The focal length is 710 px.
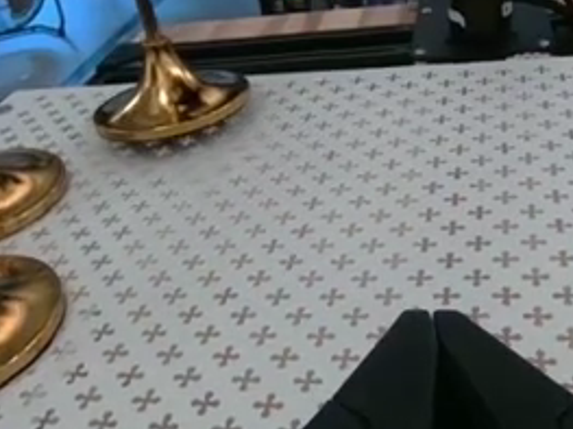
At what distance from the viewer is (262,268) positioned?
23.1 centimetres

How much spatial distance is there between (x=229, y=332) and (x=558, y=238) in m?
0.10

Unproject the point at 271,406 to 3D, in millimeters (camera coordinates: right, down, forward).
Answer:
(-3, 49, 180)

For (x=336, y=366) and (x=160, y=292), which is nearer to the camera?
(x=336, y=366)

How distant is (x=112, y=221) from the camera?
275 millimetres

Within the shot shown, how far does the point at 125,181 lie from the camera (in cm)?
30.1

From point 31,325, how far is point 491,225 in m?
0.15

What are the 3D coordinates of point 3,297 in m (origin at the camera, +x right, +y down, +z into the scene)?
(-0.086, 0.025, 0.227)

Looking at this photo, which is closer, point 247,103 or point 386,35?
point 247,103

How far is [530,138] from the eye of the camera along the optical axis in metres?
0.27

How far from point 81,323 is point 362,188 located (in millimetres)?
107

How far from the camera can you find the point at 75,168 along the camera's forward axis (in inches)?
12.56

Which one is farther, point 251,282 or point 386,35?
point 386,35

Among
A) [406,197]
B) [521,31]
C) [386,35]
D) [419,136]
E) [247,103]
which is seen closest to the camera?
[406,197]

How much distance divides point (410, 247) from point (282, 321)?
4.9cm

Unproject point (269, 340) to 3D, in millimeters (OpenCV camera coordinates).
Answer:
(-4, 36, 201)

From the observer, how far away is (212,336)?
0.683 ft

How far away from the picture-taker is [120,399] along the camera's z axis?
0.19m

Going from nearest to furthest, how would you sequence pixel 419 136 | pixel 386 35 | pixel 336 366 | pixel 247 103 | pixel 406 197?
pixel 336 366 → pixel 406 197 → pixel 419 136 → pixel 247 103 → pixel 386 35

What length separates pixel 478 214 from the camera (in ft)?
0.76

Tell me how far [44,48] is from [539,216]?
386.0 cm

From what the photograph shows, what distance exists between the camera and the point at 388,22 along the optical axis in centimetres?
73.0

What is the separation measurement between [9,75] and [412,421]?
3.74 metres
